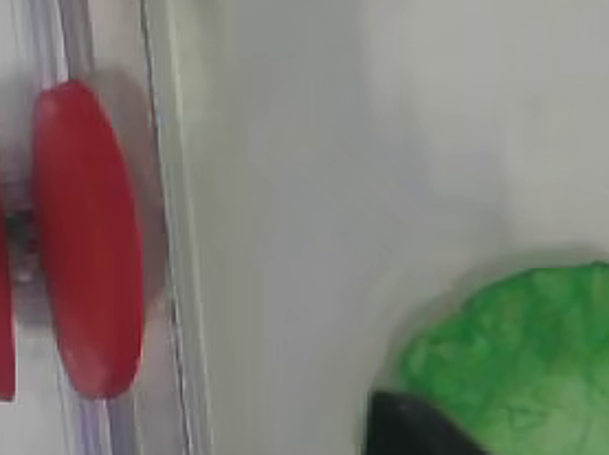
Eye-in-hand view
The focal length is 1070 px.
Prompt: Now find how far the spot at pixel x=489, y=97 is from the spot at pixel x=480, y=150. Give it in metres. Reply in plain English.
Response: Close to 0.016 meters.

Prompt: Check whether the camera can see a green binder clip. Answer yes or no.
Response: No.

